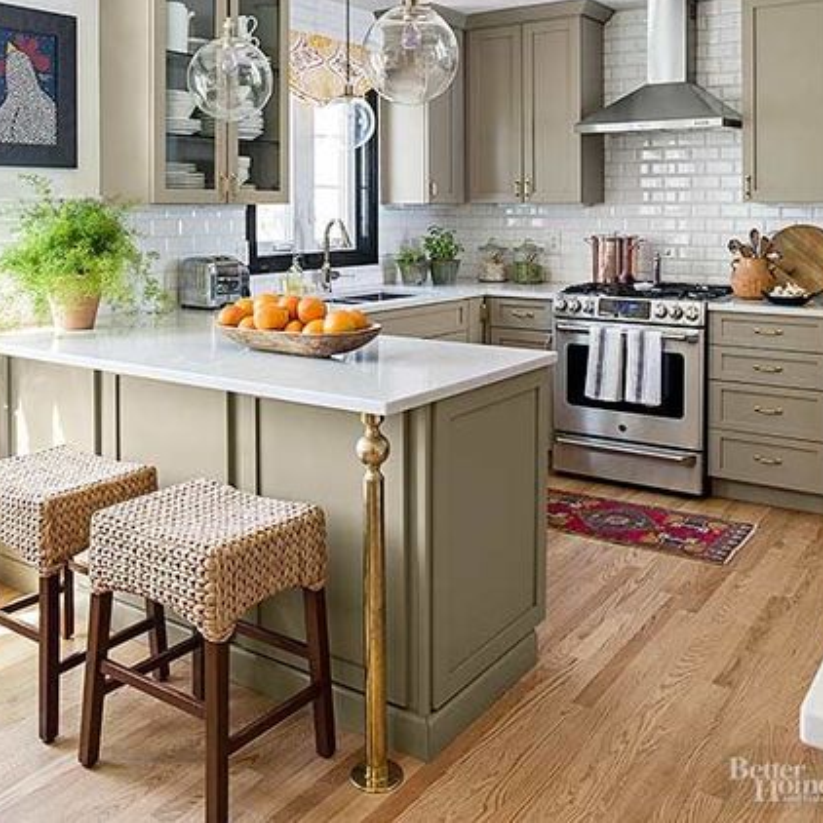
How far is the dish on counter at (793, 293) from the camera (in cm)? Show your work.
Endpoints: (767, 292), (815, 296)
Actual size ≈ 22.5 cm
Apparent size = √((815 − 767)² + (296 − 292)²) = 48 px
Focal length ≈ 1000 px
Depth = focal length × actual size ÷ apparent size = 1000 × 22.5 ÷ 48 = 468.8 cm
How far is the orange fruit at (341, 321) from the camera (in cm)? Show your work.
Endpoints: (323, 323), (359, 320)
Actual size ≈ 10.4 cm
Apparent size = √((359 − 323)² + (323 − 320)²) = 36 px
Depth = focal length × actual size ÷ apparent size = 1000 × 10.4 ÷ 36 = 288.9 cm
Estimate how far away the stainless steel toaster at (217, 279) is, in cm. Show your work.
Endpoints: (176, 282), (249, 282)
Actual size ≈ 31.4 cm
Apparent size = 249 − 176 = 73 px
Depth = focal length × actual size ÷ apparent size = 1000 × 31.4 ÷ 73 = 430.1 cm
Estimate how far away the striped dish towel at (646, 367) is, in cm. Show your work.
Endpoints: (644, 328), (642, 405)
Actual size ≈ 37.1 cm
Apparent size = √((644 − 642)² + (405 − 328)²) = 77 px
Depth = focal length × actual size ÷ apparent size = 1000 × 37.1 ÷ 77 = 481.8 cm
